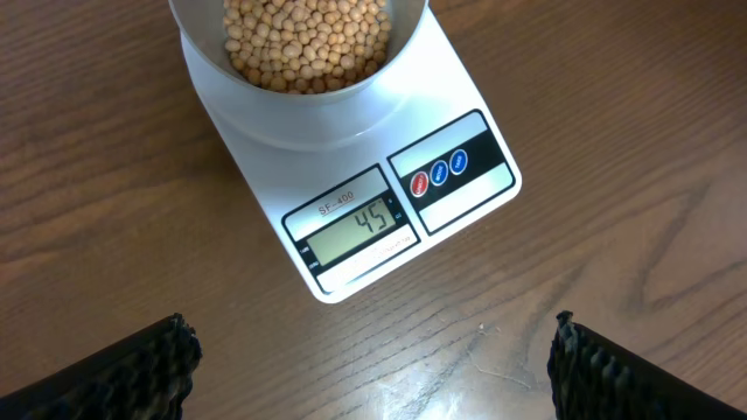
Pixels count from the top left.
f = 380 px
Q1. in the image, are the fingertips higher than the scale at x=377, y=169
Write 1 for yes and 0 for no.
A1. 0.

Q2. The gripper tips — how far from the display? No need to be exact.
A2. Around 14cm.

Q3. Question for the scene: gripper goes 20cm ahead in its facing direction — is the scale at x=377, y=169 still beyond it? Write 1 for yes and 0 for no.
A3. 0

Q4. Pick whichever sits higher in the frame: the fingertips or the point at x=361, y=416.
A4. The fingertips.

